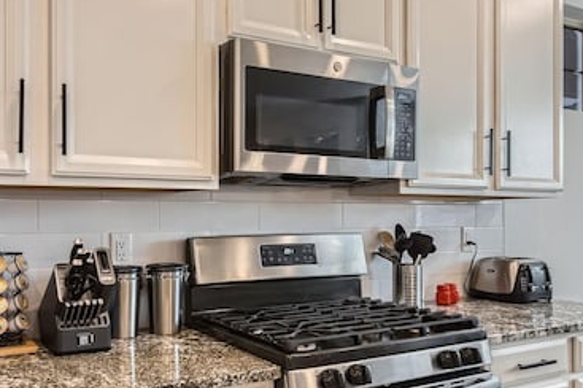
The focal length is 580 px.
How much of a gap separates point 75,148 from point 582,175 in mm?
2840

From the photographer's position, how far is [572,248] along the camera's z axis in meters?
3.31

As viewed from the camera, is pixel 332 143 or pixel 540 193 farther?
pixel 540 193

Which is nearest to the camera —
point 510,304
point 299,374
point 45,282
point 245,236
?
point 299,374

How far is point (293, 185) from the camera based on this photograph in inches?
88.9

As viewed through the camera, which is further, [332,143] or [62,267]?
[332,143]

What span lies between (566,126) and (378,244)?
1.43 m

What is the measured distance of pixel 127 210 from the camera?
1.93 metres

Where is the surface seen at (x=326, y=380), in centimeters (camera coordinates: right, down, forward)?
(9, 48, 149)

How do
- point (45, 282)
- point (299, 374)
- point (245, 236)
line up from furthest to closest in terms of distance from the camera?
point (245, 236)
point (45, 282)
point (299, 374)

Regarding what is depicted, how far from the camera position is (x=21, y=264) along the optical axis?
162 centimetres

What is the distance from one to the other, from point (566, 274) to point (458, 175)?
51.0 inches

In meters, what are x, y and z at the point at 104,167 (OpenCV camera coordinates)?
(-0.52, -0.07, 1.58)

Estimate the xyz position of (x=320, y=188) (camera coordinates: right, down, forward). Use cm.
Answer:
(11, -2, 237)

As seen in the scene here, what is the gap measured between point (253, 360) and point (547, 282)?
1.68m

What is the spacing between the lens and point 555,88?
8.86 ft

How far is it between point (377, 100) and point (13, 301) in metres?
1.35

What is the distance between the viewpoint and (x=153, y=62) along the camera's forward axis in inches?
66.2

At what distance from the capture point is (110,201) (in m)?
1.89

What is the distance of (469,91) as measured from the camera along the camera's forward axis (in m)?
2.43

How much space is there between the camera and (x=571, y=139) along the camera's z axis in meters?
3.34

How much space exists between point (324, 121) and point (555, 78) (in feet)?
4.18

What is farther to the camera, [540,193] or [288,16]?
[540,193]
